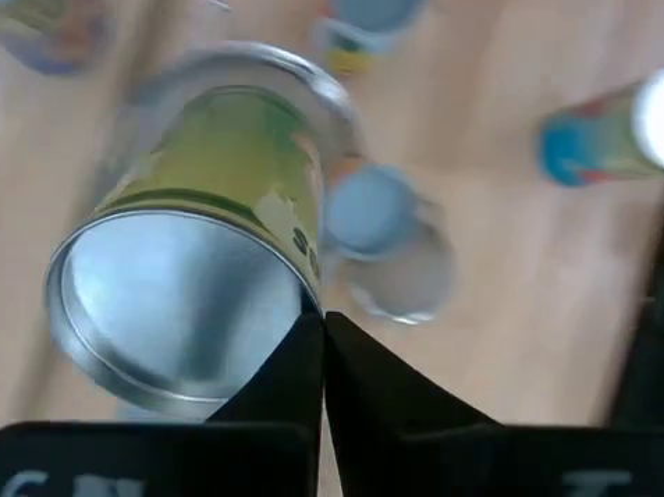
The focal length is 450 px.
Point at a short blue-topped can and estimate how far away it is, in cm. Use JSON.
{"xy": [639, 132], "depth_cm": 27.7}
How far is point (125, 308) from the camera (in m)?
0.116
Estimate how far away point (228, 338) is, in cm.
11.9
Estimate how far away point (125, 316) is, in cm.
11.7
